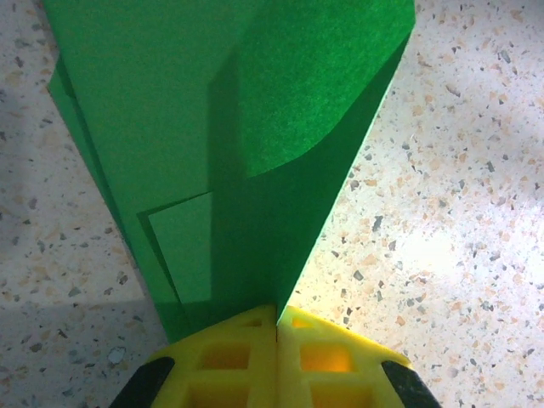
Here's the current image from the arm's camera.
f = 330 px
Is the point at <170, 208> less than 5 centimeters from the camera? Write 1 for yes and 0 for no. 0
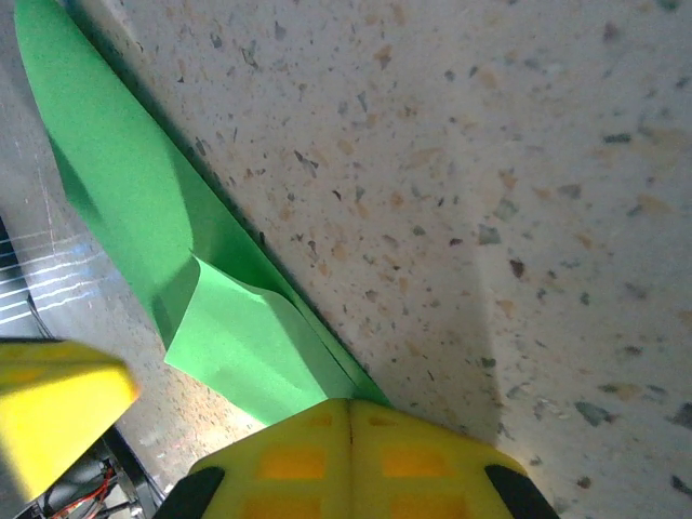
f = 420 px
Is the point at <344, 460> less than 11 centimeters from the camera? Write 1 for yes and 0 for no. 1
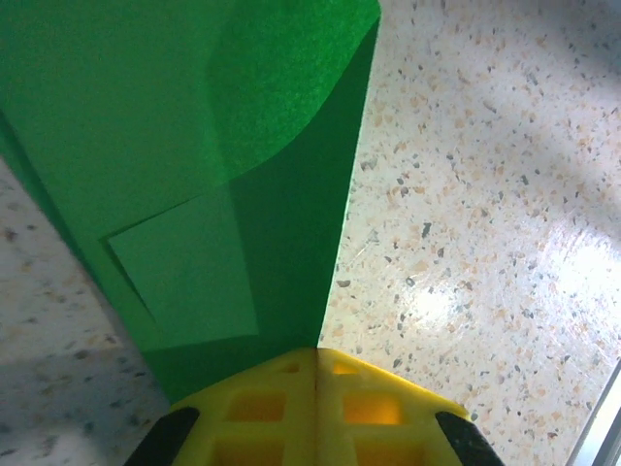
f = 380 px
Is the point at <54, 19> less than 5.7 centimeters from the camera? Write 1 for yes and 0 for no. 0
